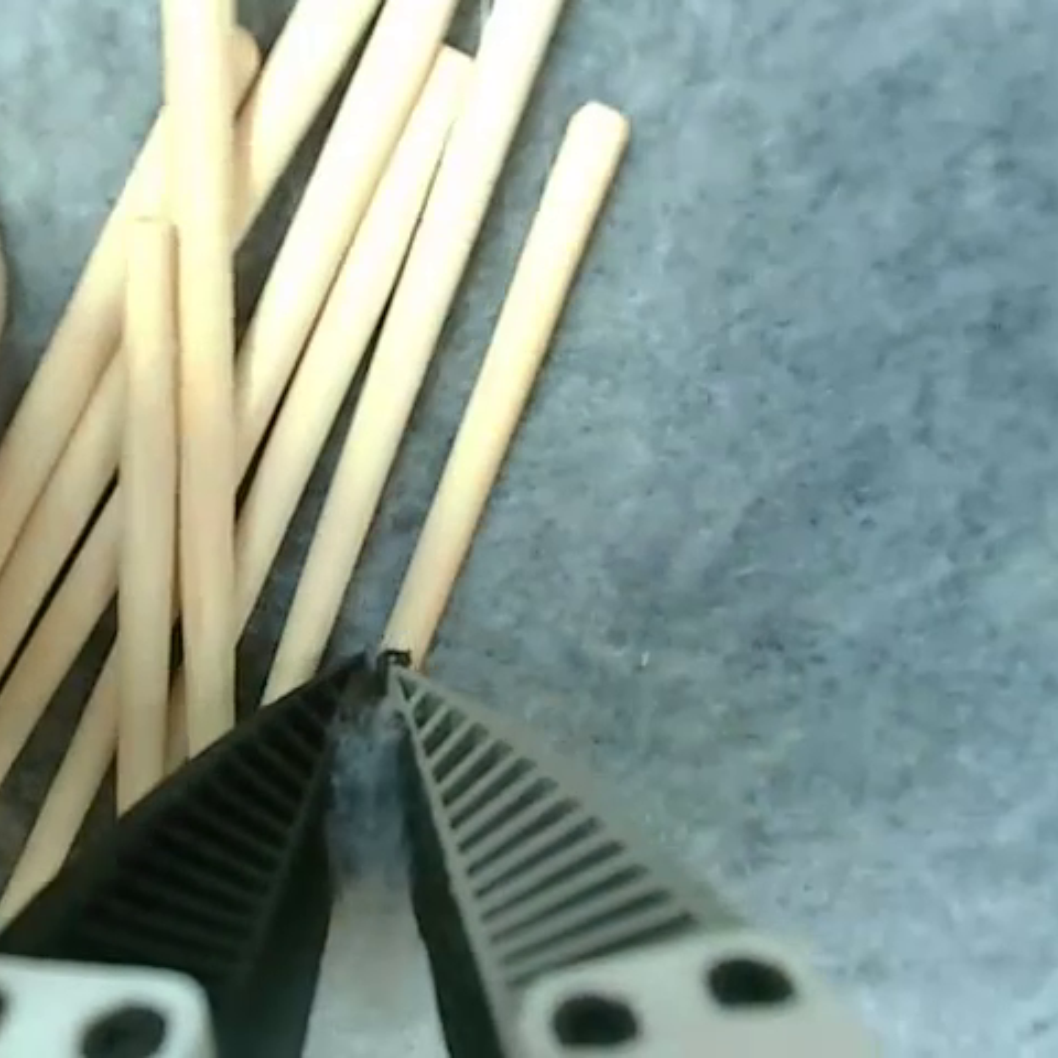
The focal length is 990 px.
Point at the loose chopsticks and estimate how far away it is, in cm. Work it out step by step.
Pixel: (490, 422)
Opposite edges: (399, 648), (607, 107)
Span in pixels = sqrt((607 - 399)**2 + (648 - 107)**2) = 580 px
Physical span ~ 6.8 cm
Distance = focal length * physical span / span in pixels = 990 * 6.8 / 580 = 11.6 cm
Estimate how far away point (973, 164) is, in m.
0.10
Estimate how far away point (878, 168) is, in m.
0.10
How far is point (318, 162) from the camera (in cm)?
10.2
